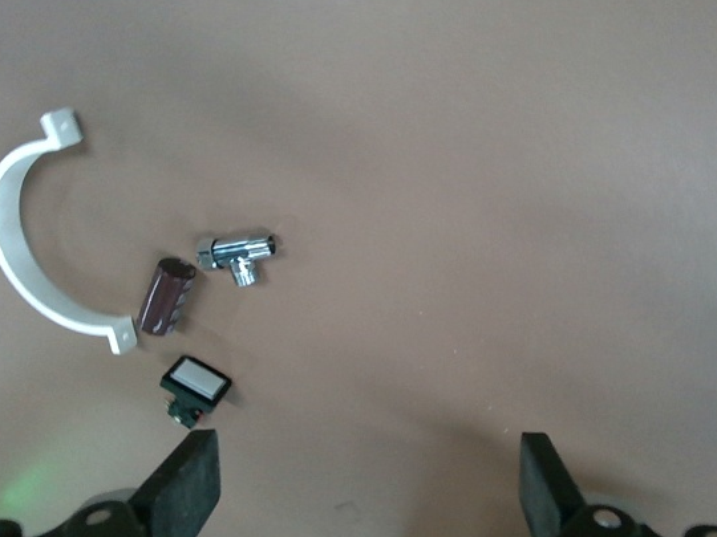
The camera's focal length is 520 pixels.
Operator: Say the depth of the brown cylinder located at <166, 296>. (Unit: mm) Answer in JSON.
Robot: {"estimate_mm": 408}
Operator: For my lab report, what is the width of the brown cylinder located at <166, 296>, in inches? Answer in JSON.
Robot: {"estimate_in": 1.2}
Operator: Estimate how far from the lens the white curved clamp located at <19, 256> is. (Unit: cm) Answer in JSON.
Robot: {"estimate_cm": 42.9}
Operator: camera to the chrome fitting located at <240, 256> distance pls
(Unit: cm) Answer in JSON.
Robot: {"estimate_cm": 39.3}
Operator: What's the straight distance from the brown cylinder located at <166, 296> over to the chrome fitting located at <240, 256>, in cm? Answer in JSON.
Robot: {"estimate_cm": 7.3}
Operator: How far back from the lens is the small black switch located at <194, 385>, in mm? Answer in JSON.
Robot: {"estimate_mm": 431}
